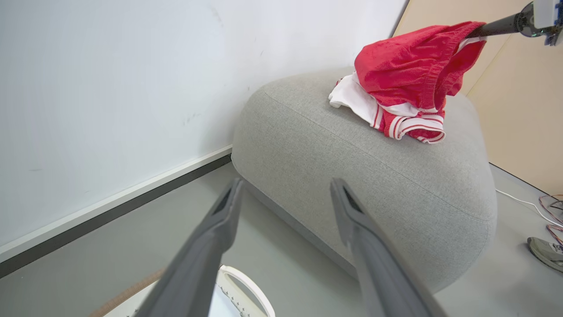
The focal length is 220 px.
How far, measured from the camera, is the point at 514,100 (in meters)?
1.095

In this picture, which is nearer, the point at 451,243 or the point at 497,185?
the point at 451,243

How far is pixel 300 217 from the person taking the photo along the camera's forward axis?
496 millimetres

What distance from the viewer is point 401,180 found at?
36.0 centimetres

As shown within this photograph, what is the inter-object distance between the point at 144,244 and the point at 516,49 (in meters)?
1.792

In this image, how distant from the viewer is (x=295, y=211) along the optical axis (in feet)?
1.621

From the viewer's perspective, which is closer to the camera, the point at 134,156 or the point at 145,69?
the point at 145,69

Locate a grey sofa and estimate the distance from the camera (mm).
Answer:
(418, 185), 353 mm

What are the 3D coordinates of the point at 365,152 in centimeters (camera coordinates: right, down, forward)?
(15.2, -2.8, 38.4)

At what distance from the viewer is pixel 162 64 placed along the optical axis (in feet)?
1.312

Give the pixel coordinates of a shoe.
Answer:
(545, 252)

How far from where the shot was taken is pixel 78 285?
387mm

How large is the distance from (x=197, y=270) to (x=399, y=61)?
1.438 ft

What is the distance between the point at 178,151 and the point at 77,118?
0.758 feet

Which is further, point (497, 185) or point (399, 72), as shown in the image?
point (497, 185)

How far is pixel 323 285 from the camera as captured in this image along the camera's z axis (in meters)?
0.513

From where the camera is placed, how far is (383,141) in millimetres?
392

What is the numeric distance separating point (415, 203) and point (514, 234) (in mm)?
921

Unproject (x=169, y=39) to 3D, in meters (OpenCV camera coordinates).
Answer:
(-0.205, -0.236, 0.385)
